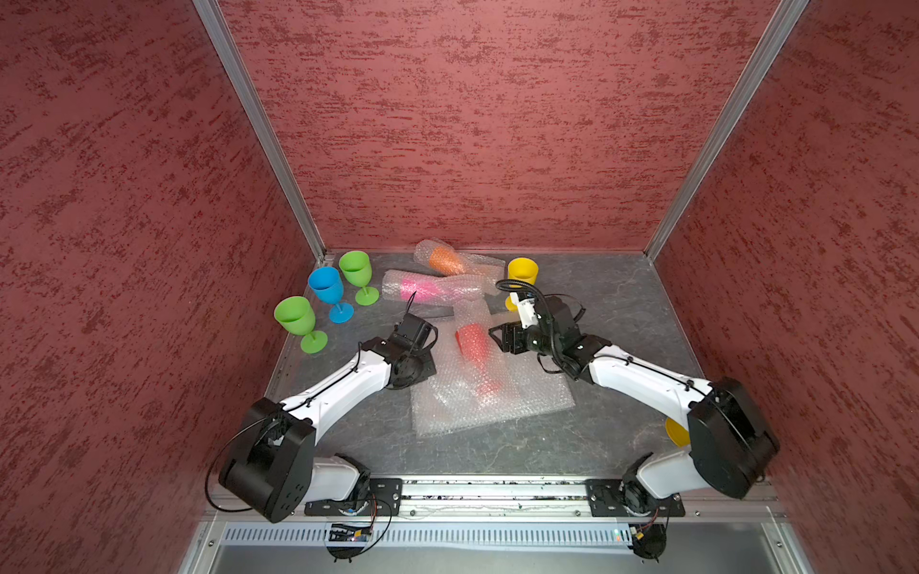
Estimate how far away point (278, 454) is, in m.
0.420
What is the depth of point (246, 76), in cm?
81.7
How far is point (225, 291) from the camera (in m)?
0.792
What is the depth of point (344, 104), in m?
0.871
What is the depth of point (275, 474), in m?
0.416
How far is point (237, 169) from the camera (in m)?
0.832
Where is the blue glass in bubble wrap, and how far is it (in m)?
(323, 281), 0.994 m
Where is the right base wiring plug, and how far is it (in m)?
(646, 538), 0.722 m
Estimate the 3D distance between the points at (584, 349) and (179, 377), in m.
0.773
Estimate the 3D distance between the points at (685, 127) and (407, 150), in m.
0.747
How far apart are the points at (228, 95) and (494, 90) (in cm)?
61.9
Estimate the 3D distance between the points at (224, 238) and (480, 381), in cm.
67.4
